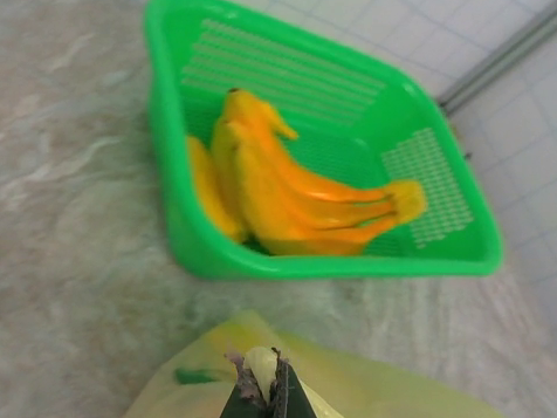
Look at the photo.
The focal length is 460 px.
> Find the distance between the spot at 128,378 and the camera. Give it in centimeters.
It's about 29.7 centimeters away.
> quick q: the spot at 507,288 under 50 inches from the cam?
yep
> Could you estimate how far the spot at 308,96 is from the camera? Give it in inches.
Looks like 20.7 inches.
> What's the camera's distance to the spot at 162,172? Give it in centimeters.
The camera is 39.3 centimeters from the spot at 162,172.
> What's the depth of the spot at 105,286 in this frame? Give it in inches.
Roughly 12.6 inches from the viewpoint.
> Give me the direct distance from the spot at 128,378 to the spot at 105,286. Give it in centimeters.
Approximately 6.7 centimeters.
